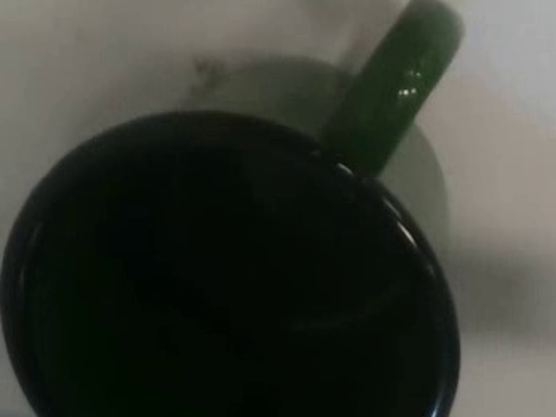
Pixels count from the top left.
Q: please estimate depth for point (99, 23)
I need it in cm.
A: roughly 22.2 cm
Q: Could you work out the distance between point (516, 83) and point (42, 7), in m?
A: roughly 0.108 m
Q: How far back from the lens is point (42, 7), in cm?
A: roughly 22.3 cm
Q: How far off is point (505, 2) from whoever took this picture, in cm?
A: roughly 20.5 cm
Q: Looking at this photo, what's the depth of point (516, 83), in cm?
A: roughly 21.1 cm
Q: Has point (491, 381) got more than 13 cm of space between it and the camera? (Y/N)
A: Y
